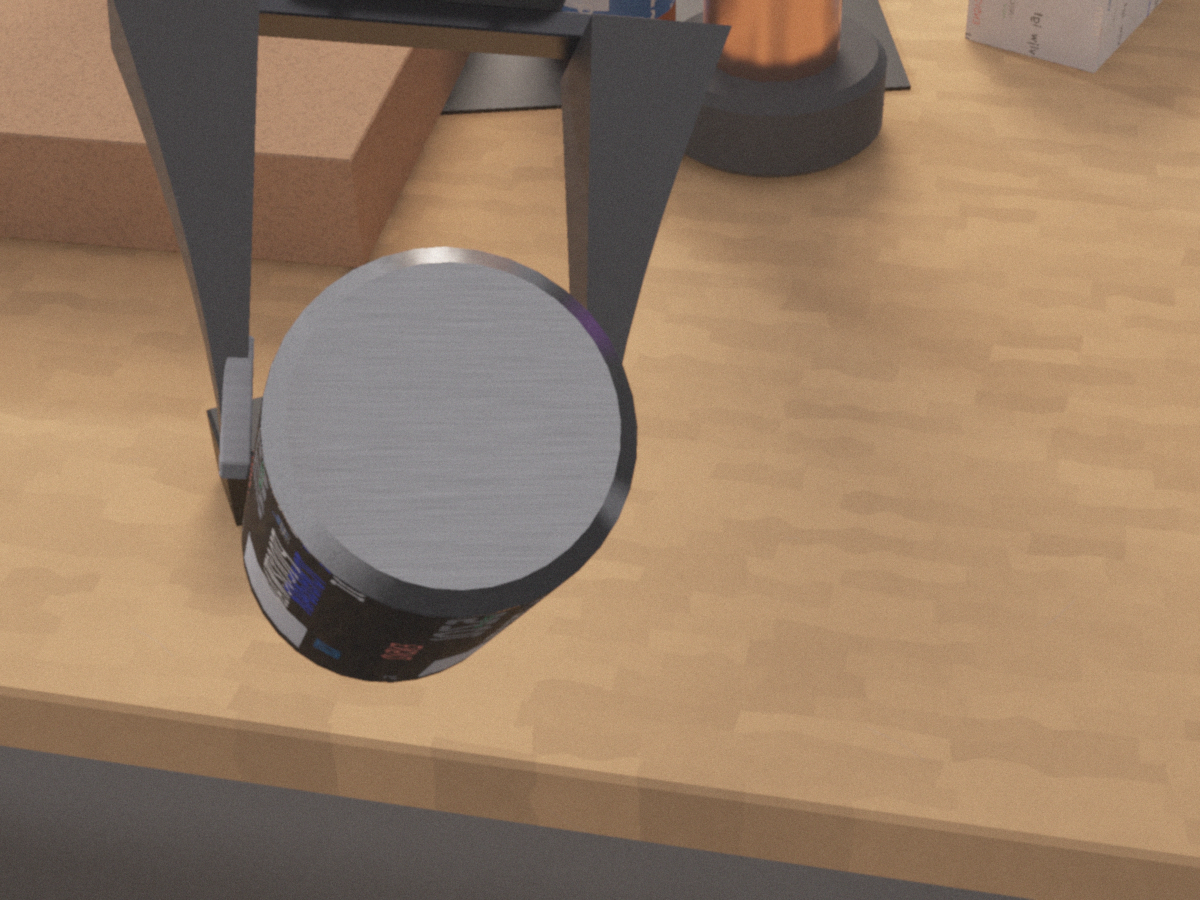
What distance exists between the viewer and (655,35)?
401mm

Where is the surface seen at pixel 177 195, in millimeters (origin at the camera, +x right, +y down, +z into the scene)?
(-84, -50, 378)

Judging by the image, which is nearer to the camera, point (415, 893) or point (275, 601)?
point (275, 601)

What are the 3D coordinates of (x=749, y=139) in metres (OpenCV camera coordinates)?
(0.060, -0.125, 0.768)

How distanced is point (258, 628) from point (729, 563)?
0.490 feet

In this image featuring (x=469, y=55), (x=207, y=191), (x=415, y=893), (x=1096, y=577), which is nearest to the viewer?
(x=207, y=191)

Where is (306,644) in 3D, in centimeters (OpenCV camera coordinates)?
(-6.3, 4.2, 41.1)

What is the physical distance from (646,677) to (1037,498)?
0.152 m

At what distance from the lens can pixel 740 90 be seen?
0.768 m

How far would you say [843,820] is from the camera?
53.3 centimetres

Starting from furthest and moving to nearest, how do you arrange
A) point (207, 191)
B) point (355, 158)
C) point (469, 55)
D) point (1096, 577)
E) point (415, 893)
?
point (415, 893) → point (469, 55) → point (355, 158) → point (1096, 577) → point (207, 191)

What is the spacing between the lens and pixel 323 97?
2.442 ft

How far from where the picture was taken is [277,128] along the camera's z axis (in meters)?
0.727

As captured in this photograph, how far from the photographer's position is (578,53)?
412 mm

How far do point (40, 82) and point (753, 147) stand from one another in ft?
0.937

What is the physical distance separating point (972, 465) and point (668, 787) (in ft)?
0.567

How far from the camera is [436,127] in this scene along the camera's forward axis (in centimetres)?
82.5

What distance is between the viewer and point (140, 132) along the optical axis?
2.386ft

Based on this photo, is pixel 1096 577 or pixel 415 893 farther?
pixel 415 893

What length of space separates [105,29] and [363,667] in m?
0.470

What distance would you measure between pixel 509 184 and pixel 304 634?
41.5cm

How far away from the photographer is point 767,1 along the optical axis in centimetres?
75.0
